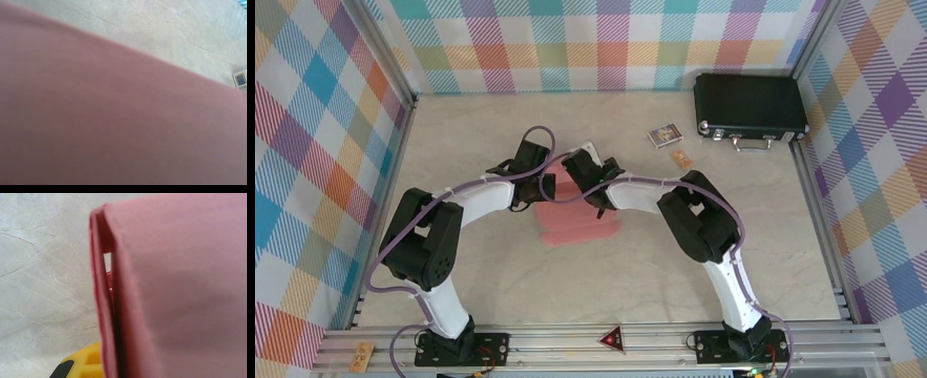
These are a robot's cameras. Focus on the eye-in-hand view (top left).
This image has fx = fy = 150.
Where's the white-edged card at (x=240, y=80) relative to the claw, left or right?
right
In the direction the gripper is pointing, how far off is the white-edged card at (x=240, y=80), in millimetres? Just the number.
115
